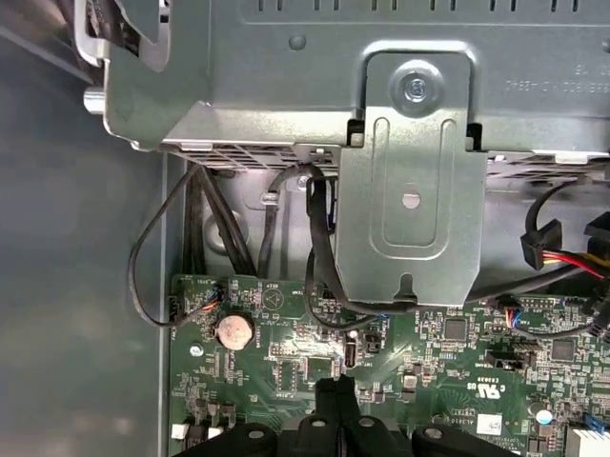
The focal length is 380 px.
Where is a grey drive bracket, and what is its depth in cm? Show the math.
Position in the image: (412, 188)
Edges: (406, 295), (417, 54)
Size in the image = √((417 − 406)² + (295 − 54)²) = 241 px
Real size ≈ 8.0 cm
Depth = focal length × real size ÷ size in the image = 380 × 8.0 ÷ 241 = 12.6 cm
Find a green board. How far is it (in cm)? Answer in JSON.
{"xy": [429, 373], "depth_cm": 21.0}
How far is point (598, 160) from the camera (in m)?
0.14
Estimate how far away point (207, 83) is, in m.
0.13
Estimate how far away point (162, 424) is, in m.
0.22
